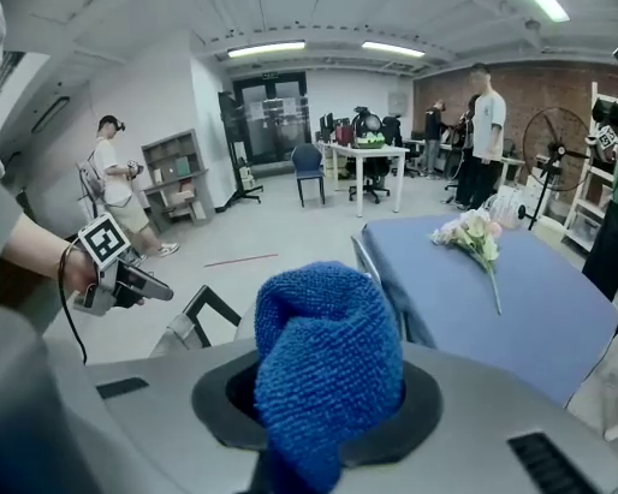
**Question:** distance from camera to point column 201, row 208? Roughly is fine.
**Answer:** The camera is 2.4 m from point column 201, row 208.

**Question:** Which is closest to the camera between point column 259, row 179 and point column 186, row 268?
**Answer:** It's point column 186, row 268.

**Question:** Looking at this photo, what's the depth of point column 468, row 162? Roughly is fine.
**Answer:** Close to 1.6 m.

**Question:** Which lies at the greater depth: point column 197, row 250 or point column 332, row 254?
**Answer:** point column 197, row 250

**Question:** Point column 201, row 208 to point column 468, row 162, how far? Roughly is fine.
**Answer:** Looks like 3.6 m.

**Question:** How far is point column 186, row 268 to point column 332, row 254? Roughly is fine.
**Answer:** roughly 1.4 m

